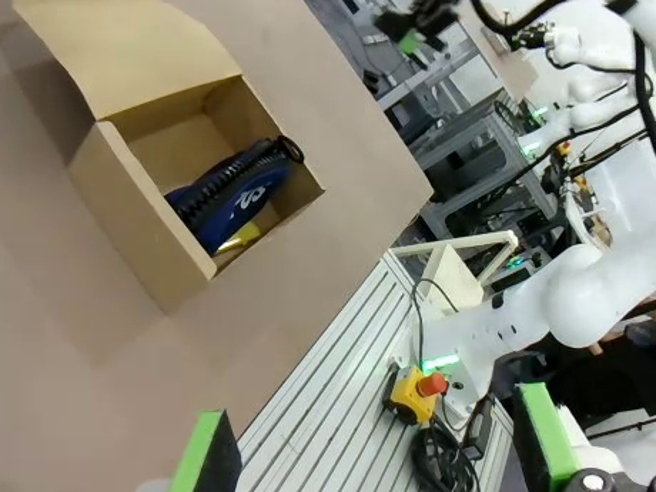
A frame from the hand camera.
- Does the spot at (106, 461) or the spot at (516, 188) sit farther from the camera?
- The spot at (516, 188) is further.
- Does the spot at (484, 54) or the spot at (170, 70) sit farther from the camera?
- The spot at (484, 54) is further.
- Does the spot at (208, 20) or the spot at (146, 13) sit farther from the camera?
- The spot at (208, 20) is further.
